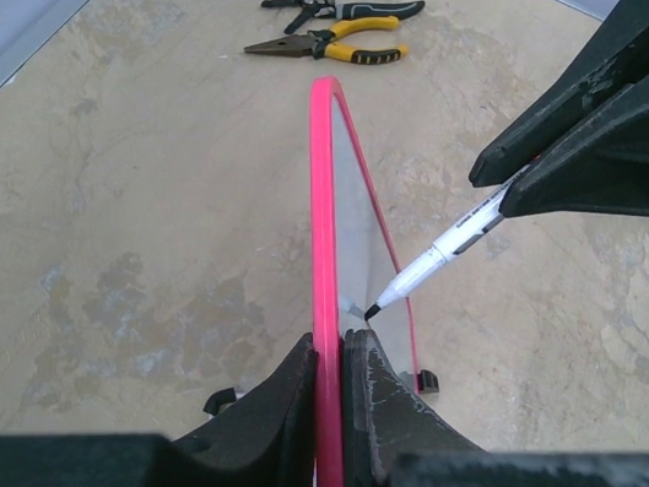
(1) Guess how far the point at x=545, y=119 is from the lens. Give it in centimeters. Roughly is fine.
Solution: 17 centimeters, roughly.
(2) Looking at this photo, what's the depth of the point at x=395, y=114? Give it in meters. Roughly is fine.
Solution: It's roughly 0.52 meters from the lens.
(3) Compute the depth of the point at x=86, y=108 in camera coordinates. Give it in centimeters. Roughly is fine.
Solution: That's 48 centimeters.
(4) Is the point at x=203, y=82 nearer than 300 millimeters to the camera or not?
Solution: no
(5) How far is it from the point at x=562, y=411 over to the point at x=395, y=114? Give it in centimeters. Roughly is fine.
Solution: It comes to 31 centimeters.
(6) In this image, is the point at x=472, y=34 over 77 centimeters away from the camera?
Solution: no
